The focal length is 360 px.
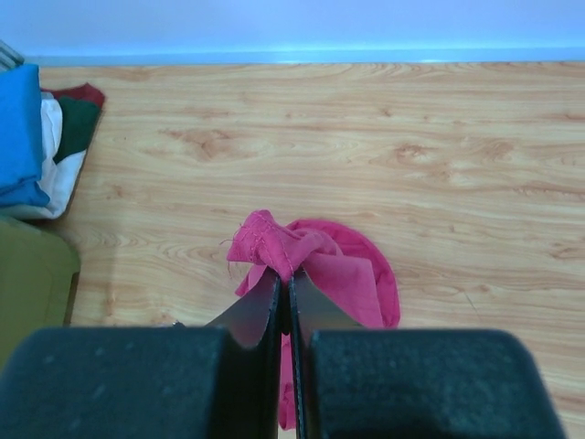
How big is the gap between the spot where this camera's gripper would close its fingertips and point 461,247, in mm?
384

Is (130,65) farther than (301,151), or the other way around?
(130,65)

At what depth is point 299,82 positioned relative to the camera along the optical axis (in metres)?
0.57

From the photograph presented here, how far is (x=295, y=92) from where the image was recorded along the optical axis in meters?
0.56

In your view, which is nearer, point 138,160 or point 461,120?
point 461,120

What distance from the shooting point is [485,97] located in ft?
1.66

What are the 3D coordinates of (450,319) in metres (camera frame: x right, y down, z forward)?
(0.201, 0.127, 0.438)

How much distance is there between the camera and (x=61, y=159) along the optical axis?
56.7cm

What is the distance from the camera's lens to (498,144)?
19.09 inches

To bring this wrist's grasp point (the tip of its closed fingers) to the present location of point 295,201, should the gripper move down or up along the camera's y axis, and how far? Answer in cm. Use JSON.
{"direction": "up", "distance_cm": 4.4}

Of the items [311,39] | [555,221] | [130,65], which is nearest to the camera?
[555,221]

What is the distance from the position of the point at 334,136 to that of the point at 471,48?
0.25 m

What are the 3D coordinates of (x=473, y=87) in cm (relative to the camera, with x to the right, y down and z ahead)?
(27.0, -19.1, 51.4)

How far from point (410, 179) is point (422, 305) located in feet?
0.56

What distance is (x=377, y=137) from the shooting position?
52.0 cm

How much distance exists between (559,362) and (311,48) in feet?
1.81

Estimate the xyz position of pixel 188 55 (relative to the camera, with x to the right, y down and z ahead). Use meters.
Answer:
(-0.177, -0.289, 0.626)

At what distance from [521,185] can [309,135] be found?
0.981ft

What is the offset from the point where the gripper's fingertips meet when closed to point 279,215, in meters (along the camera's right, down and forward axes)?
(-0.012, -0.024, 0.366)

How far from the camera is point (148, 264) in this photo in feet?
1.74

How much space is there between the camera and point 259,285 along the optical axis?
10.8 centimetres

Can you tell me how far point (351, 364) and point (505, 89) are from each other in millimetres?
597

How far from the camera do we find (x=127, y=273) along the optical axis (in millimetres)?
533

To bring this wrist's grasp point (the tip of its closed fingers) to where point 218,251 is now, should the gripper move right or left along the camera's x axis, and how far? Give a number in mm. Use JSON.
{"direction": "left", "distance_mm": 102}

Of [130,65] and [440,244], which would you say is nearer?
[440,244]

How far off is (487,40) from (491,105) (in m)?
0.10

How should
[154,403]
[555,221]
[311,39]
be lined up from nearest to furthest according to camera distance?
[154,403] → [555,221] → [311,39]
